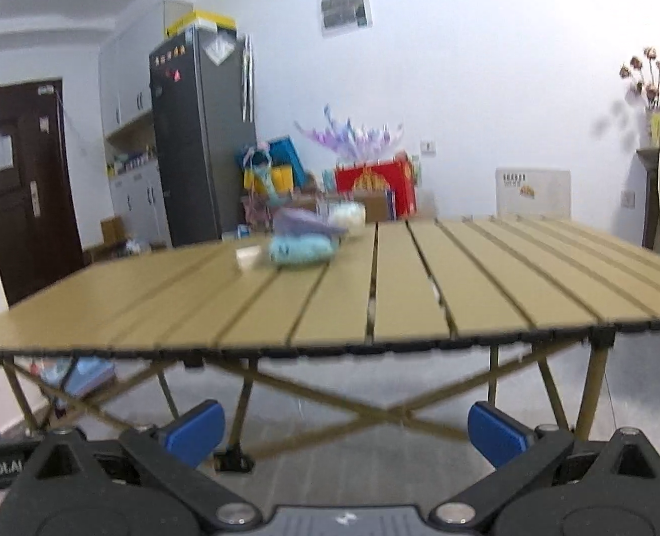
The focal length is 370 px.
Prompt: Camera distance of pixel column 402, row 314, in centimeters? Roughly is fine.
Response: 29

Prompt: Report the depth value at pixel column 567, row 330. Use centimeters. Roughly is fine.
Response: 23

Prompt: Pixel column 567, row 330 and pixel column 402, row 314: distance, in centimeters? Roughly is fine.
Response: 13

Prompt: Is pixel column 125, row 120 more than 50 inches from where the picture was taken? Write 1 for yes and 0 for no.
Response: 1

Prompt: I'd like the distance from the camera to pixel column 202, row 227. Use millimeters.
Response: 2436

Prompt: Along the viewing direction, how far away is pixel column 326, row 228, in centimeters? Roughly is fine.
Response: 48

